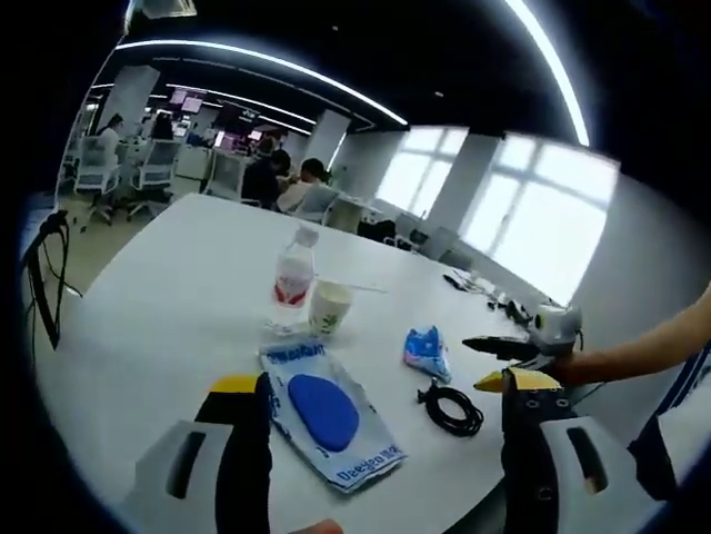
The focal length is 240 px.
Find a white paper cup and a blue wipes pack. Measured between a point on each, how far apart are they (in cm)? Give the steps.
White paper cup: at (331, 299), depth ≈ 37.5 cm
Blue wipes pack: at (426, 349), depth ≈ 47.2 cm
Offset across the image ≈ 21.1 cm
Depth offset = 47.2 - 37.5 = 9.7 cm
Distance = √(offset across the image² + depth offset²) = √(21.1² + 9.7²) = 23.2 cm
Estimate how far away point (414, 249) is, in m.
2.62
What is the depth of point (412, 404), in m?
0.33
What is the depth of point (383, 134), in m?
4.93
